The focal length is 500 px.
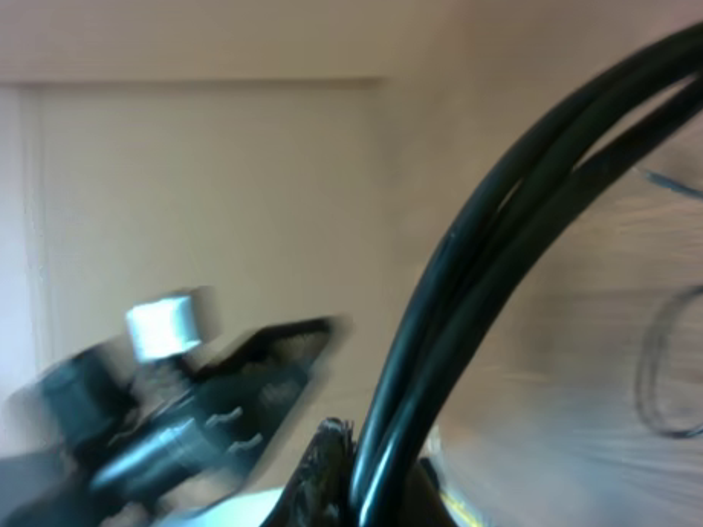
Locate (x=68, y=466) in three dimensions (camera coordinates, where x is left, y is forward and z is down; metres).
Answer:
(0.200, 0.357, 0.144)

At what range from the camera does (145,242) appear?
938mm

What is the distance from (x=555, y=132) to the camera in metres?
0.07

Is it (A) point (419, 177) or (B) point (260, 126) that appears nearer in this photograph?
(A) point (419, 177)

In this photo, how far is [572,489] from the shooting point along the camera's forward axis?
545 mm

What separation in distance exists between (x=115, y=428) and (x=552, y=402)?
0.45 meters

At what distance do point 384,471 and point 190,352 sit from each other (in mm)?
308

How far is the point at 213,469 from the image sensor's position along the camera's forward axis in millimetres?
314

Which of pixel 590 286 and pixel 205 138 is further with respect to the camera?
pixel 205 138

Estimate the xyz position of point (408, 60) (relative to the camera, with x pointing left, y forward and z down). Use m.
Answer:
(-0.101, 0.864, -0.356)

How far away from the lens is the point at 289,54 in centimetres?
85.9

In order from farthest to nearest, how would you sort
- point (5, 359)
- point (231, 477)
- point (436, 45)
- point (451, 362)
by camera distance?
point (5, 359), point (436, 45), point (231, 477), point (451, 362)

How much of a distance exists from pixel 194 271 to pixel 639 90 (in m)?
0.94

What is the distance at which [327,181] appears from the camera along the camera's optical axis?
101.3cm

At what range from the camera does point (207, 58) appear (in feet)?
2.77

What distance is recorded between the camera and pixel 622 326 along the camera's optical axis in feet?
1.42

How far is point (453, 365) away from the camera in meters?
0.07

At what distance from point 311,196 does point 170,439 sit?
720 mm

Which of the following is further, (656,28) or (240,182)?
(240,182)

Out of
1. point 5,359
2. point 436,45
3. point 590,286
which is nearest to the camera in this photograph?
point 590,286

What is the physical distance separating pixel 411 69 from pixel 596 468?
2.194 feet

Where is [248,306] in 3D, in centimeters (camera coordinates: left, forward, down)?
(19.6, 95.9, 8.2)

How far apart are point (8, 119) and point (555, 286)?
0.97 metres
